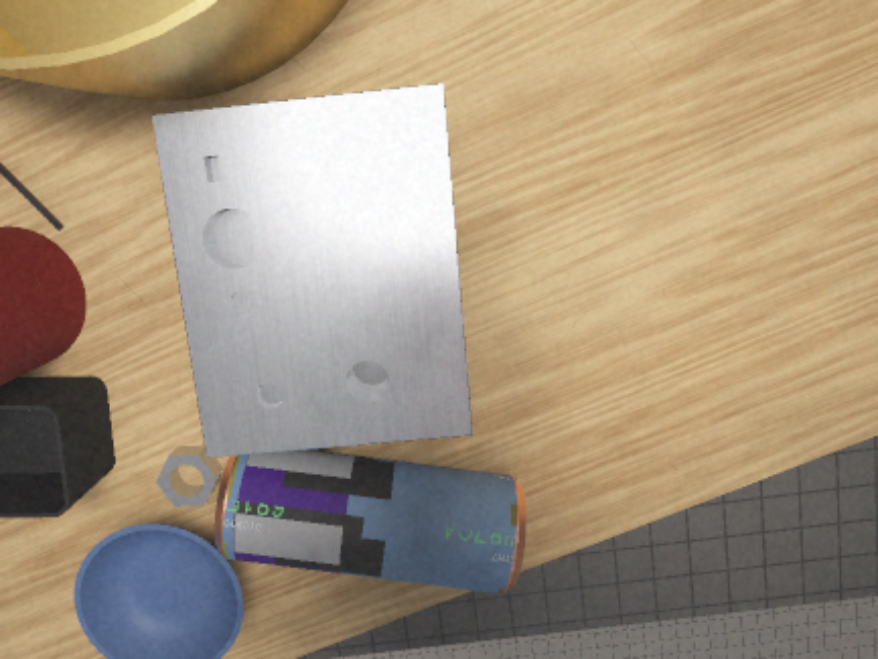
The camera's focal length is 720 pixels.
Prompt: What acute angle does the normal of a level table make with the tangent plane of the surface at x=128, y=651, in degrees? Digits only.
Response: 31

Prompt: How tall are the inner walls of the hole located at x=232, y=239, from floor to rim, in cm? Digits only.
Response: 1.5

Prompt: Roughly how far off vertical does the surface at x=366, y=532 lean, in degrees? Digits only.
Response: 79

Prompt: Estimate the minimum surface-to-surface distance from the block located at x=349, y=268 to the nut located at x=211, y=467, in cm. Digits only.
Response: 1.9

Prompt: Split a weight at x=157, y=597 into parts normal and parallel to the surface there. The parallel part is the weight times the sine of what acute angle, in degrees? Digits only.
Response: 0

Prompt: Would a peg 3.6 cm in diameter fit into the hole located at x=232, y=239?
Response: no

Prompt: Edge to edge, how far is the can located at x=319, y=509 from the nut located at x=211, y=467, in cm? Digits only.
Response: 0.9

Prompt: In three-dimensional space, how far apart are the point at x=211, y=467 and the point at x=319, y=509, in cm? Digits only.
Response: 7.0

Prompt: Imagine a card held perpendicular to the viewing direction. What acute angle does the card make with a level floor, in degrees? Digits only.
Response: 11

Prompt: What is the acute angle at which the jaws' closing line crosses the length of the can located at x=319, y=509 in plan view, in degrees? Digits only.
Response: 7

